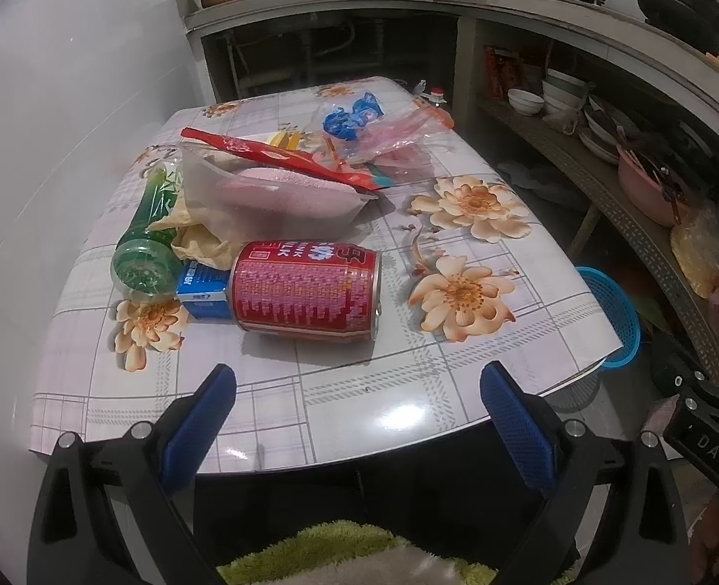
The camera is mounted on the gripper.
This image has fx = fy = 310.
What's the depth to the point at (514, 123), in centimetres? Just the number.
77.1
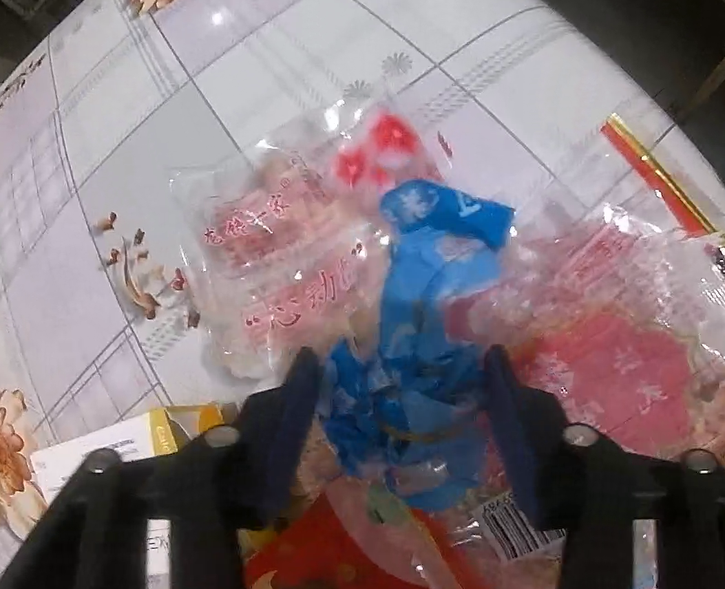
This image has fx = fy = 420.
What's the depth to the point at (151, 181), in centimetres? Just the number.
19.9
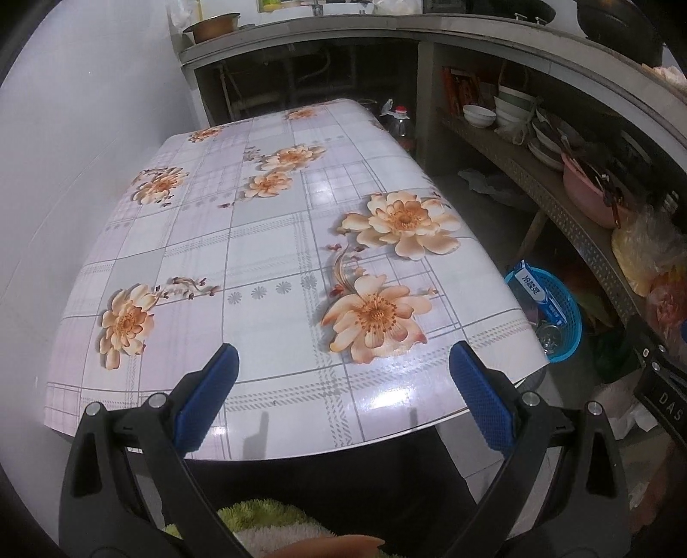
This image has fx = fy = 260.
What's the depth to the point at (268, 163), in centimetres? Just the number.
39.7
